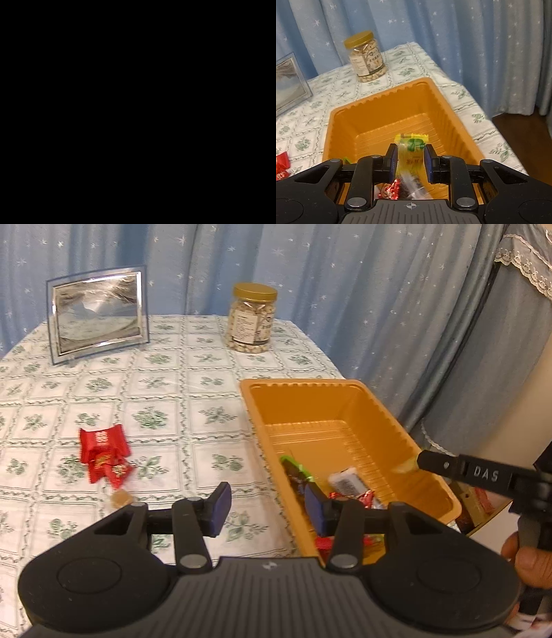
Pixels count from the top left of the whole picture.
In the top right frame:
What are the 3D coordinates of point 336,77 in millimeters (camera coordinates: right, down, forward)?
(-298, -130, 663)

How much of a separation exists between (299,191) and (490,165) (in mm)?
86

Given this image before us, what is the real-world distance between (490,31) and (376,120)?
0.798 m

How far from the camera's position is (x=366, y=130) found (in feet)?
1.245

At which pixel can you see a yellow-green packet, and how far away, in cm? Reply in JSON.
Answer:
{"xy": [411, 146], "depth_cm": 13.7}

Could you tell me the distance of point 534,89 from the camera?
109.2cm

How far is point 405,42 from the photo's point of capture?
2.520 ft

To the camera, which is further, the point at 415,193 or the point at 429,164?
the point at 415,193

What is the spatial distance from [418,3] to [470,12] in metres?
0.238

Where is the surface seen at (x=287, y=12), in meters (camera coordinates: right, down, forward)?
(-0.578, -0.447, 0.614)

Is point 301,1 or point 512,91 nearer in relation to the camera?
point 301,1

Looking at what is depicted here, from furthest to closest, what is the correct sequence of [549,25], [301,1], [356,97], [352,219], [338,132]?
[549,25] → [301,1] → [356,97] → [338,132] → [352,219]

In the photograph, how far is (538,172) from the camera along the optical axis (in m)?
0.913

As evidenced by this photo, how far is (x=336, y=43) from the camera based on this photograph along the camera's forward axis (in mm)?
715

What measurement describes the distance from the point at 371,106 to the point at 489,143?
0.231 metres

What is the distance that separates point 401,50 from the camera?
701mm

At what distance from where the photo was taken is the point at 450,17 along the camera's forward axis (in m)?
0.803

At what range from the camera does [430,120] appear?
36.2 cm
